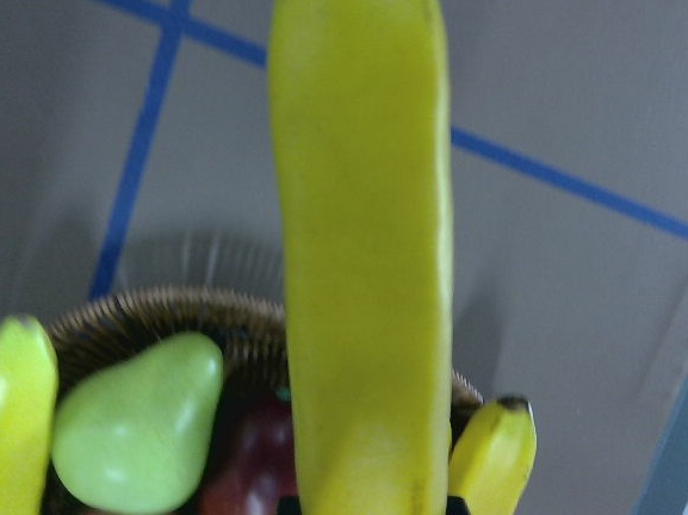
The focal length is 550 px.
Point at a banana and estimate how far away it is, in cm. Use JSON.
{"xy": [358, 44], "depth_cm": 10.9}
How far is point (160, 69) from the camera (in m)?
0.29
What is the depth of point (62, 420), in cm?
26.0
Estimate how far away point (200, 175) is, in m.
0.31
